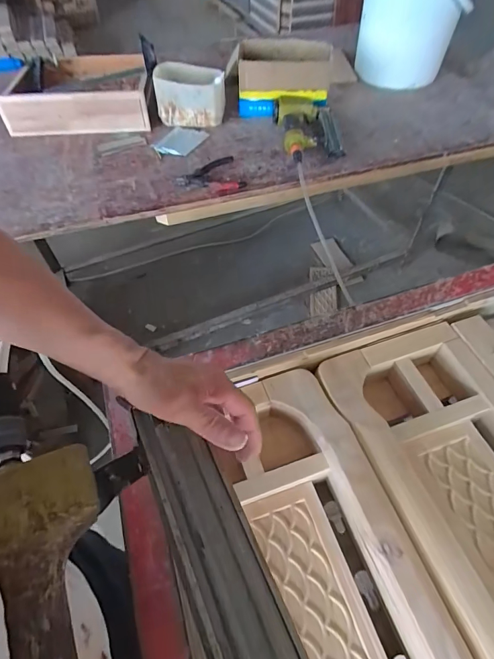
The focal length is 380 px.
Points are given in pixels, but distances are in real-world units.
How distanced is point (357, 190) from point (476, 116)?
0.953 m

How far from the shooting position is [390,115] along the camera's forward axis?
105.2cm

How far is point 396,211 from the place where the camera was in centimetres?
208.2

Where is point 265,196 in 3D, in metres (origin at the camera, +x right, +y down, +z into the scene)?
(0.044, -0.318, 0.905)

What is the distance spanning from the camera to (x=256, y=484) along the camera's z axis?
478 millimetres

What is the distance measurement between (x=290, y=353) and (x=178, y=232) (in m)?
1.514

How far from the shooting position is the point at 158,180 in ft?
2.910

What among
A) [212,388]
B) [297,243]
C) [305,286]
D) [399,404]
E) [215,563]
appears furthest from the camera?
[297,243]

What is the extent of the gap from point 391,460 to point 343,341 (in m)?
0.189

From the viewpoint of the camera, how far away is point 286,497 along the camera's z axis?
48.3 centimetres

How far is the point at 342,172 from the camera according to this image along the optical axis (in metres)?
0.922

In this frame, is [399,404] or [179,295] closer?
[399,404]

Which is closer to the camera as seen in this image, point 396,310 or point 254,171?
point 396,310

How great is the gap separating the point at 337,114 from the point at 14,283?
1.079m

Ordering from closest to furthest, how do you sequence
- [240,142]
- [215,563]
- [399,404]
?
[215,563]
[399,404]
[240,142]

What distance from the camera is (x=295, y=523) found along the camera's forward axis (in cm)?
46.9

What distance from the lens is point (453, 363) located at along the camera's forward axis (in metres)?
0.575

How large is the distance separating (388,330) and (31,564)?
519 mm

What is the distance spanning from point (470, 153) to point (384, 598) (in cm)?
106.5

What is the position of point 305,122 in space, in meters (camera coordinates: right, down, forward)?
(0.158, -0.556, 1.013)

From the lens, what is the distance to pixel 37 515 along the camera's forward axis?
0.254 metres

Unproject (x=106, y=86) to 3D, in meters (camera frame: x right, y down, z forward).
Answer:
(-0.399, -0.691, 1.071)

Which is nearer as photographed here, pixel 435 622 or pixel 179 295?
pixel 435 622
